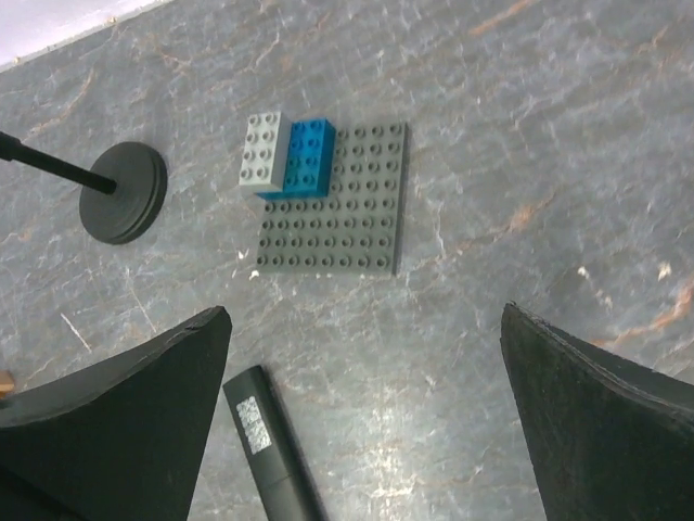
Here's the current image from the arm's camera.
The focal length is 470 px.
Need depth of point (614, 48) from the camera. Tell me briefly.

Point (614, 48) sits 33.3cm from the camera.

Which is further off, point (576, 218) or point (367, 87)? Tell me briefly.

Of the pair point (576, 218) and point (367, 87), the one farther out is point (367, 87).

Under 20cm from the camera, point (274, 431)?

no

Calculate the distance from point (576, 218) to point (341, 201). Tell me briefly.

The 3D distance between point (576, 218) and point (341, 201) comes to 18.2cm.

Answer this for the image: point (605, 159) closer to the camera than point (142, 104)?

yes

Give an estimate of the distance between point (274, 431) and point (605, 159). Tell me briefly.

In the real scene, point (274, 431) and point (605, 159) are separated by 31.6cm, point to point.

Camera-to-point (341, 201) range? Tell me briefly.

The camera is separated from point (341, 201) by 39.3cm.

